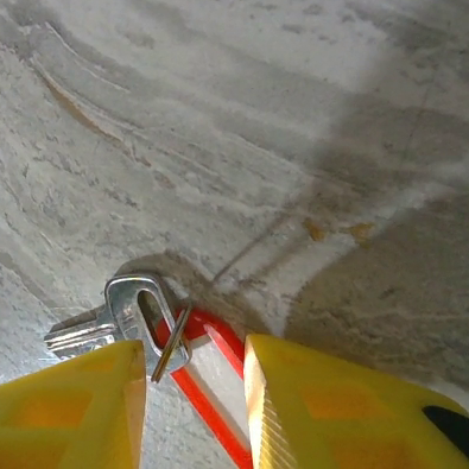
**Where would the keys located at <120, 317> land, top or bottom, once the image is given a quarter-turn counterclockwise?**
bottom

**If the camera pans right, will the keys located at <120, 317> drift toward the middle of the frame?**
no

